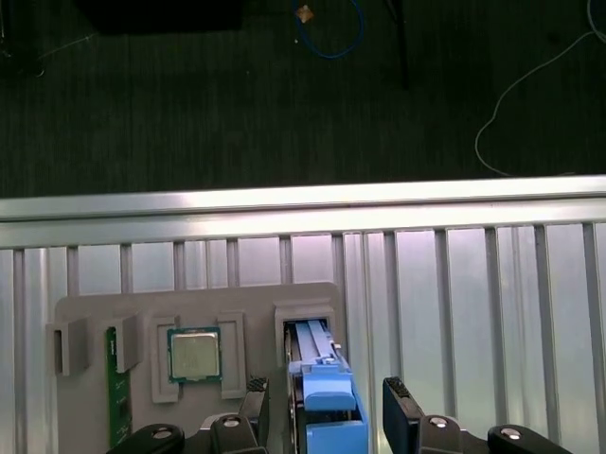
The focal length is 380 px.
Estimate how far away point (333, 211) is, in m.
0.286
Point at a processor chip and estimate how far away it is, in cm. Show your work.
Position in the image: (194, 355)
Edge pixels: (193, 328), (195, 381)
Apparent span = sqrt((195 - 193)^2 + (381 - 328)^2) = 53 px
Actual span: about 3.6 cm
Depth = focal length * actual span / apparent span = 380 * 3.6 / 53 = 25.8 cm
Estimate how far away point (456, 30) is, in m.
1.144
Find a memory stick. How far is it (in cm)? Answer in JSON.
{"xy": [116, 397], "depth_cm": 24.8}
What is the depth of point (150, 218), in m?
0.280
